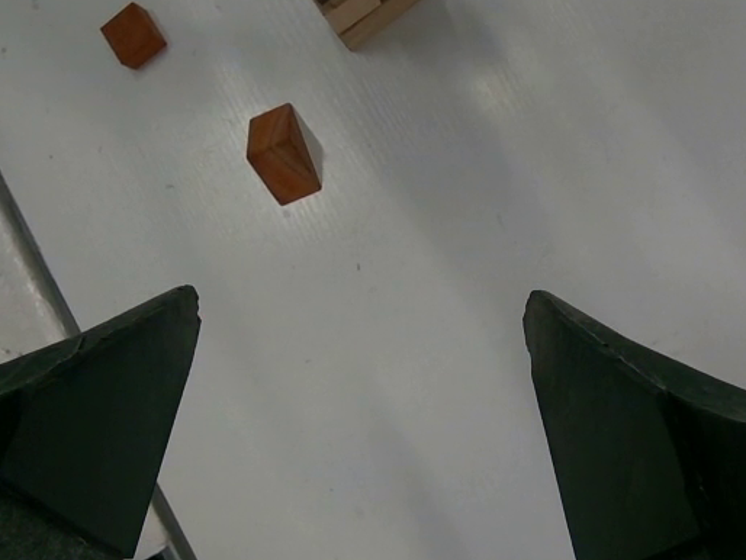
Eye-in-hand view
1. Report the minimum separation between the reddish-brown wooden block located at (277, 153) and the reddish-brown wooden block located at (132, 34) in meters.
0.082 meters
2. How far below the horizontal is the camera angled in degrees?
77 deg
